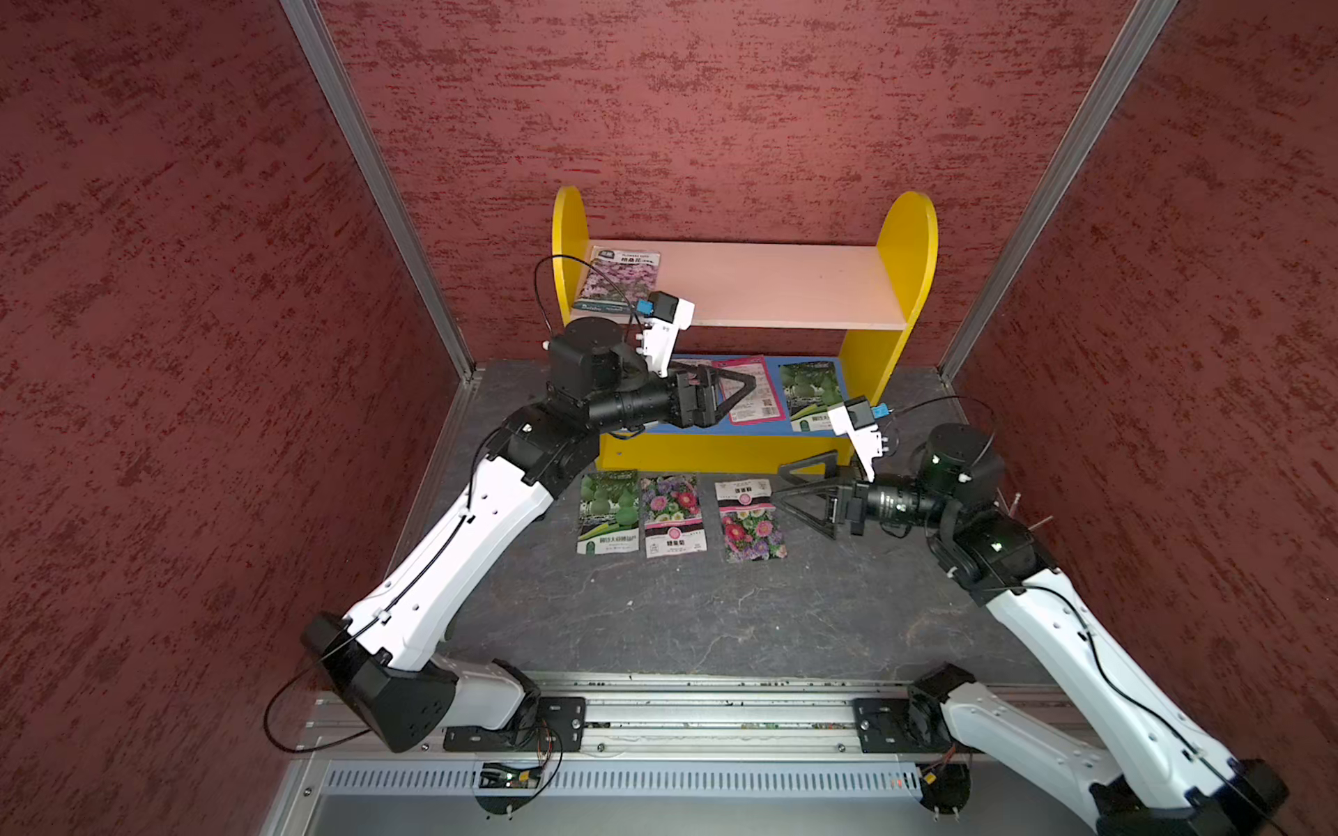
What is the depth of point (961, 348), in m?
1.201
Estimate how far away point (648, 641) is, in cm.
83.5
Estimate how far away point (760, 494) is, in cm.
101.3
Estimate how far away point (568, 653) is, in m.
0.825
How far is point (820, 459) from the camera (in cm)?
64.5
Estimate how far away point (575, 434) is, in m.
0.484
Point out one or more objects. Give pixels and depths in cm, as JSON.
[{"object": "green gourd seed bag", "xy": [608, 522], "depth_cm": 96.8}, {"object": "aster seed bag top", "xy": [673, 524], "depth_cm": 96.6}]
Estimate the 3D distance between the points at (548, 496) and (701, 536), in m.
0.523
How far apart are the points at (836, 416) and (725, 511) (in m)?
0.460
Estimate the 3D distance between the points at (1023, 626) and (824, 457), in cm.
26.4
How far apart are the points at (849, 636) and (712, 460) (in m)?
0.409
